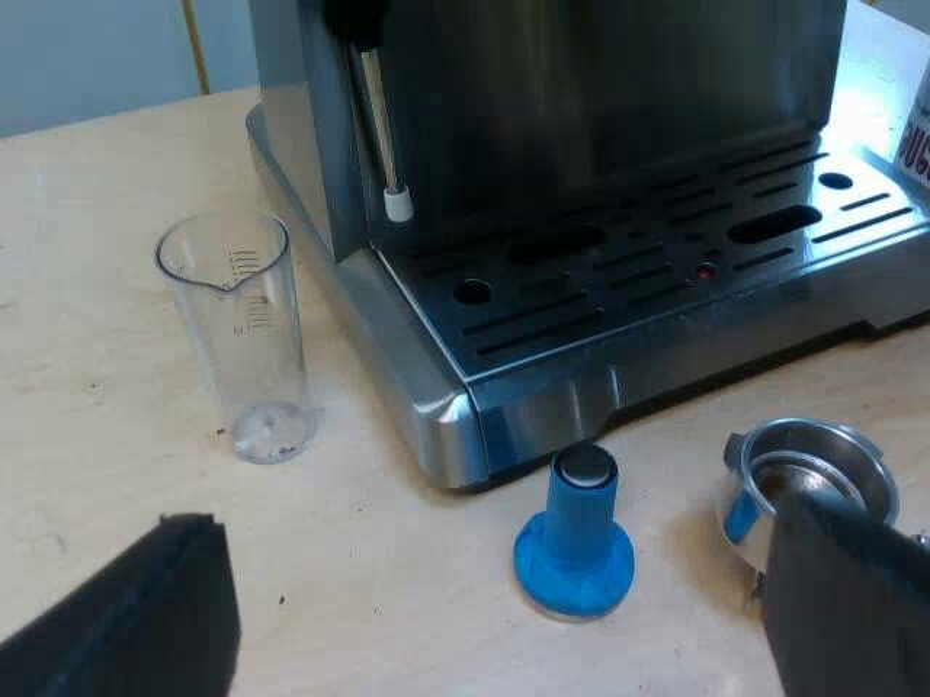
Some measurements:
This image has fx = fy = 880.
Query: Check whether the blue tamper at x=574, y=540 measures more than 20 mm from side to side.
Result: yes
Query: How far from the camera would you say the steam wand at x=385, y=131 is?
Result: The camera is 39.7 cm from the steam wand at x=385, y=131.
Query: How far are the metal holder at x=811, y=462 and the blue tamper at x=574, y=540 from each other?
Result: Straight line: 10.2 cm.
